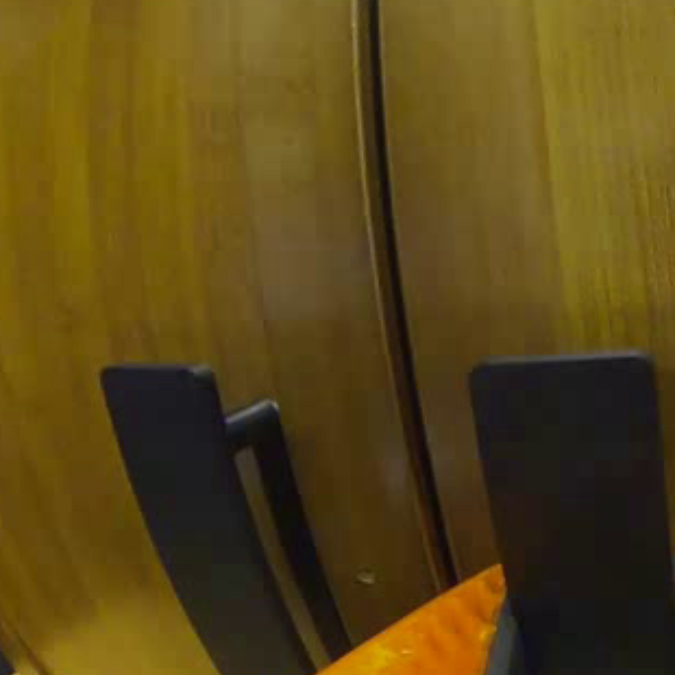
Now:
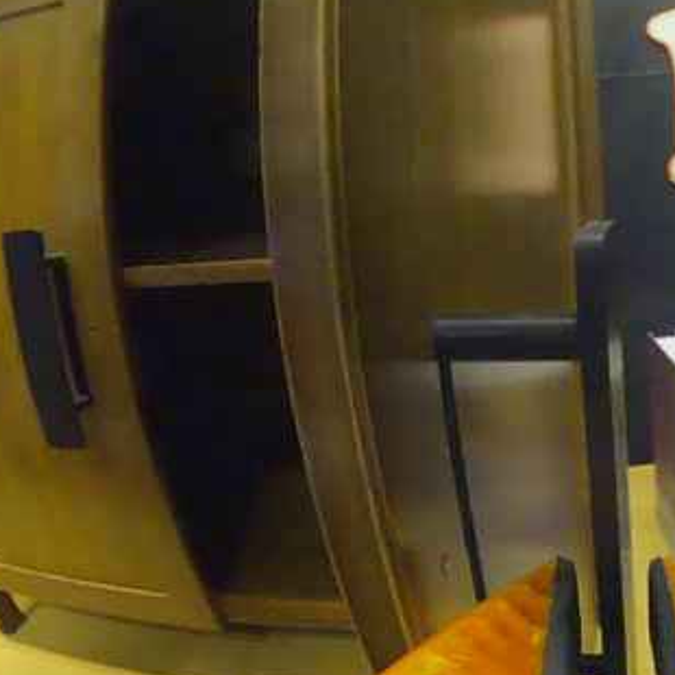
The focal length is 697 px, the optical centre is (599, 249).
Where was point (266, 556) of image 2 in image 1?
out of view
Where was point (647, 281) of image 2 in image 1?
out of view
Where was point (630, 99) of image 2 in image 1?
out of view
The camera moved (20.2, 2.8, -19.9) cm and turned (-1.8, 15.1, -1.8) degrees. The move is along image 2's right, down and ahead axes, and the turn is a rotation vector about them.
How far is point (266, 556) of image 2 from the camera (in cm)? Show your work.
In image 1: out of view, so can't triangulate
Depth by eye ~ 48.0 cm
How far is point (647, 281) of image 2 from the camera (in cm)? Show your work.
In image 1: out of view, so can't triangulate
Depth by eye ~ 107.4 cm
